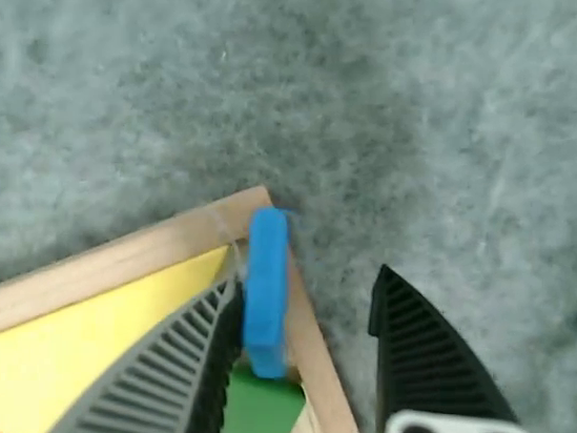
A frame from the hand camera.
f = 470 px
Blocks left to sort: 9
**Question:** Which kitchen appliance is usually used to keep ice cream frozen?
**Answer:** A freezer

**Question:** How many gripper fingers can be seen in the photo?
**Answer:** There are two gripper fingers.

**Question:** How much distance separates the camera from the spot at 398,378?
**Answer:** 9.0cm

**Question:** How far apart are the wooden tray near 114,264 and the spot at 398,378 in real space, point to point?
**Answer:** 7.4cm

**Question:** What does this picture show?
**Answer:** A robot gripper's two dark ridged fingers are near a blue block at the corner of a wooden-framed object with yellow and green areas, on a mottled grey surface.

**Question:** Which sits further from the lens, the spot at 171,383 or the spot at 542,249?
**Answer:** The spot at 542,249

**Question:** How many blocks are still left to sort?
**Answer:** 9 blocks

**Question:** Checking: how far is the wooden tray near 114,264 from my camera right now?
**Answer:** 11.9cm

